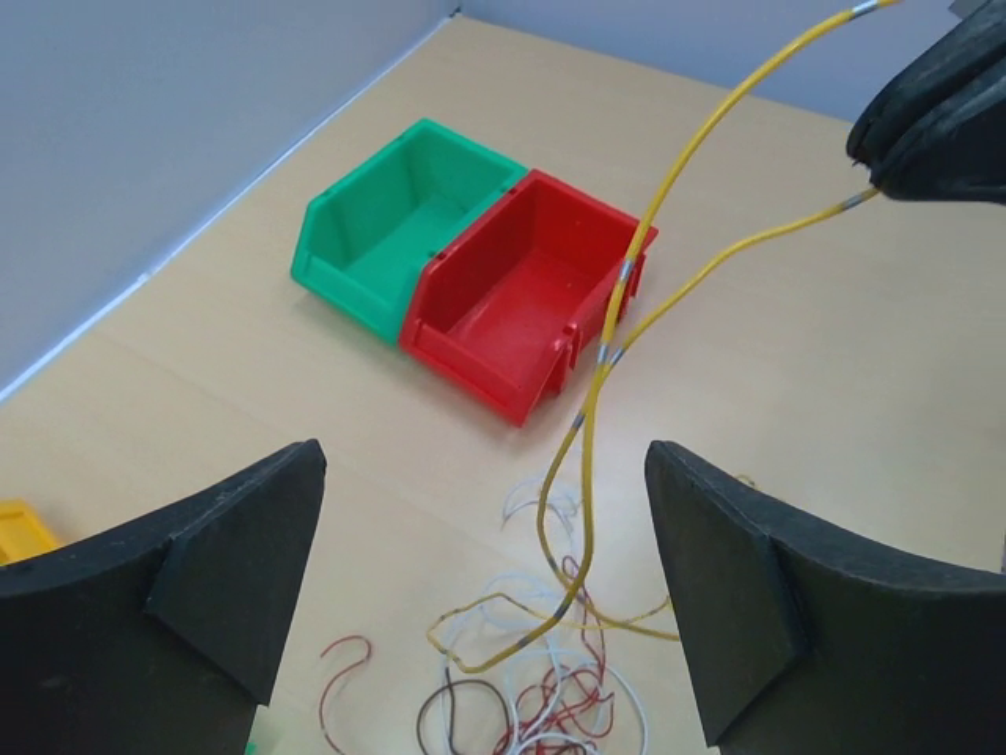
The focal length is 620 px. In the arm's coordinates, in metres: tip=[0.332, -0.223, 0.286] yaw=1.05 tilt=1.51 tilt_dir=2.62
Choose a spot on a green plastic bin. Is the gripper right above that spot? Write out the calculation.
Green plastic bin: at (371, 232)
Going straight down, the gripper lands at: (517, 675)
Error right in the picture ≈ -0.123 m
Error up in the picture ≈ 0.357 m
Picture right, in the arm's axes = (cos(yaw), sin(yaw)) = (cos(1.05), sin(1.05)) = (0.498, 0.867)
Picture up, in the arm's axes = (-sin(yaw), cos(yaw)) = (-0.867, 0.498)
Move = error right * picture right + error up * picture up = -0.123 * (0.498, 0.867) + 0.357 * (-0.867, 0.498) = (-0.371, 0.071) m
Goal = tip + move = (0.332, -0.223) + (-0.371, 0.071) = (-0.039, -0.152) m
Distance to move = sqrt((-0.371)^2 + 0.071^2) = 0.378 m
Lined up (within 0.02 m)? 0.378 >= 0.02, so no
